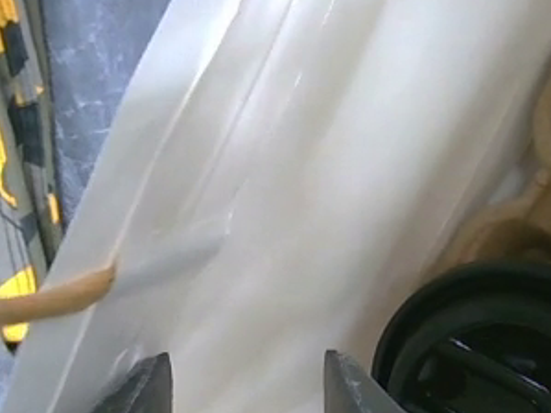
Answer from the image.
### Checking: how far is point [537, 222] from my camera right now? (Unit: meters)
I'd estimate 0.240 m.

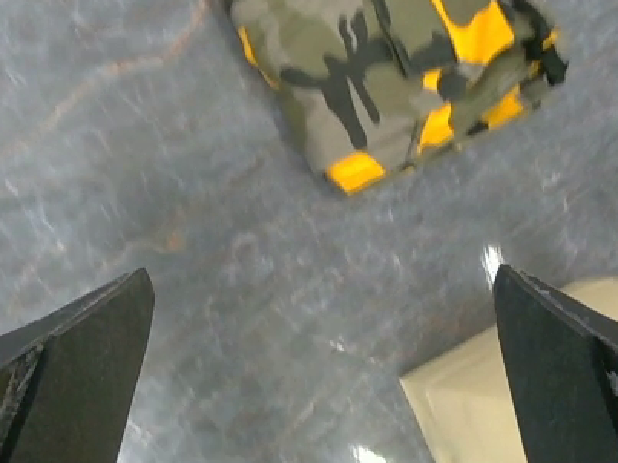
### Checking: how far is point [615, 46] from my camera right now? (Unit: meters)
I'd estimate 0.637 m.

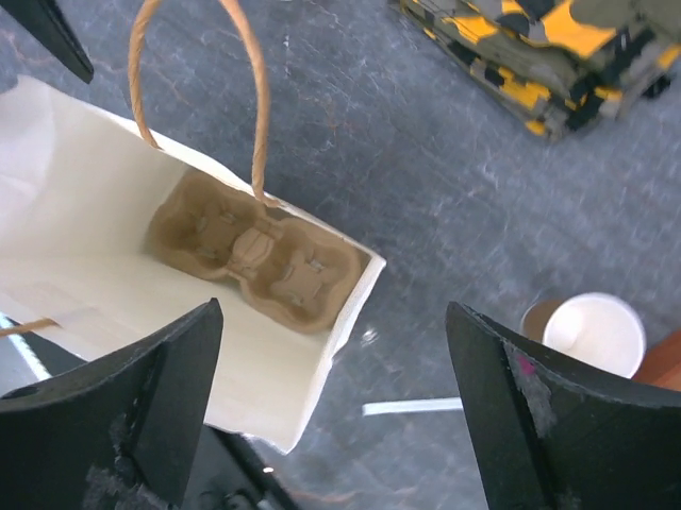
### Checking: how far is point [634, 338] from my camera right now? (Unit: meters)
I'd estimate 0.367 m.

